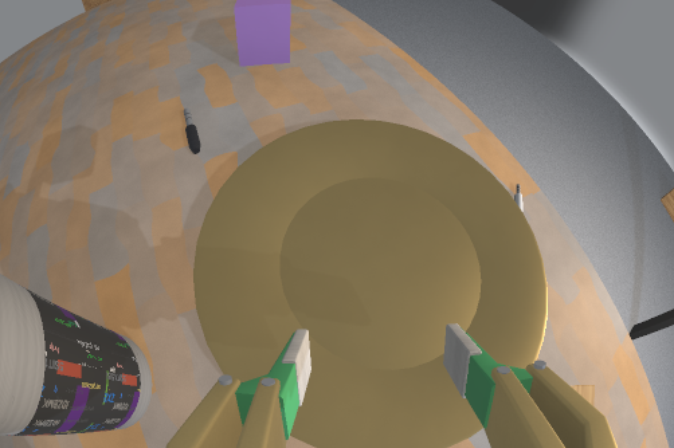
In the end effector's frame, what displacement reaches the block at pixel <263, 26>?
A: 10 centimeters to the right, then 26 centimeters down, then 14 centimeters forward
B: 10 centimeters to the left, then 26 centimeters up, then 14 centimeters forward
C: 10 centimeters to the left, then 26 centimeters down, then 14 centimeters forward
D: 10 centimeters to the right, then 26 centimeters up, then 14 centimeters forward
B
Forward distance along the gripper's pointing direction, fingertips to the plug at pixel <191, 133>?
A: 9 centimeters
B: 36 centimeters
C: 18 centimeters
A
Give the vertical distance between the gripper's pointing direction and the plug at pixel <191, 133> in the hand-mounted camera view.
A: 13 centimeters up
B: 13 centimeters down
A
Is 10 centimeters more than the distance from the fingertips to the plate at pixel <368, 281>?
A: Yes
B: No
A
